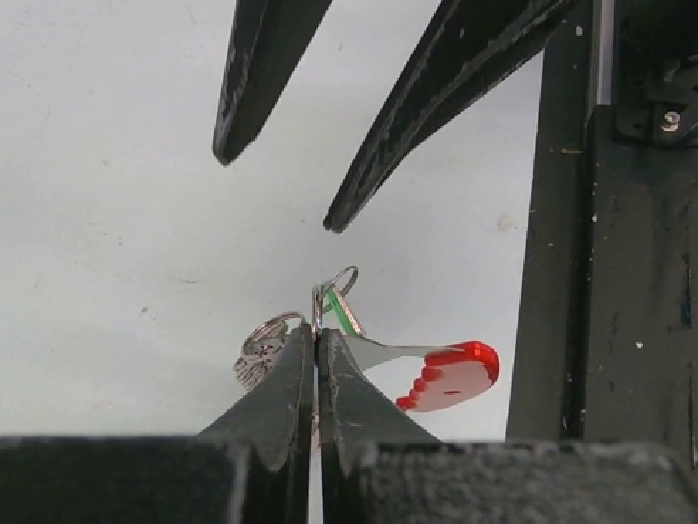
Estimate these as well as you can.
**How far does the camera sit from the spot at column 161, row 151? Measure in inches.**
~17.0 inches

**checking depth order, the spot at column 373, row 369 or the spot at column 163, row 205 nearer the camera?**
The spot at column 373, row 369

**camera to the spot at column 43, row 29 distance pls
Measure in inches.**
~19.6 inches

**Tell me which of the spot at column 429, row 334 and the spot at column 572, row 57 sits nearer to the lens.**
The spot at column 429, row 334

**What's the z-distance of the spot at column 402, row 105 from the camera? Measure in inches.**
~4.8 inches

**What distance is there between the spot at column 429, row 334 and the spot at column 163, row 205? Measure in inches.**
~8.5 inches

